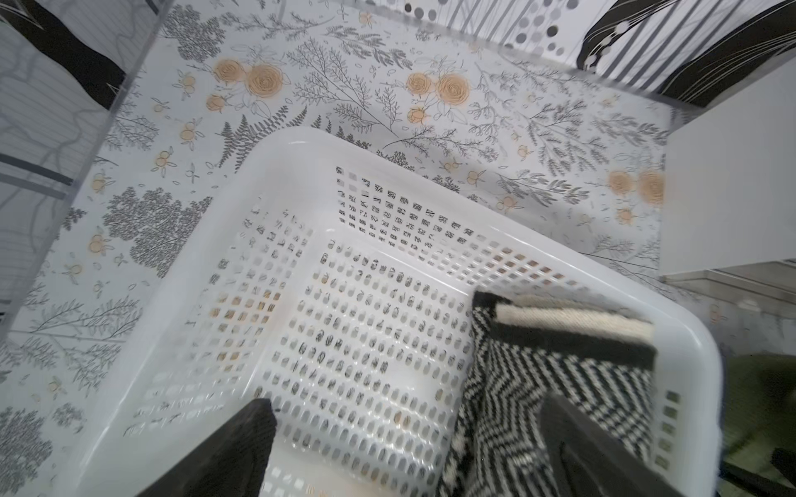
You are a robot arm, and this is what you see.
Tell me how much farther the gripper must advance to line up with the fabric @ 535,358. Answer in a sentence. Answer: In the pointing direction, the distance still to close between the jaws and the fabric @ 535,358 is 8.9 centimetres.
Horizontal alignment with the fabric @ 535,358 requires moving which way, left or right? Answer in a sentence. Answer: Horizontally, the fabric @ 535,358 is offset from the gripper to the right.
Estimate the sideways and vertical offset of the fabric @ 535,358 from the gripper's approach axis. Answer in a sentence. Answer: The alignment correction needed for the fabric @ 535,358 in the tool frame is 9.8 centimetres right and 7.3 centimetres down.
